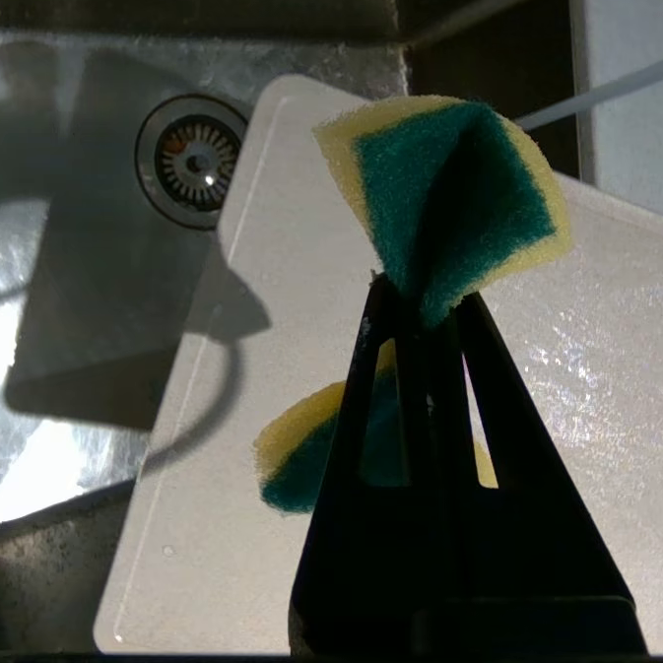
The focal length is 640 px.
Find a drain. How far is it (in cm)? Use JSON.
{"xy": [192, 127], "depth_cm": 56.7}
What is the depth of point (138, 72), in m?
0.54
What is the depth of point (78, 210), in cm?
52.5
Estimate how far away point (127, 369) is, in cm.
55.1
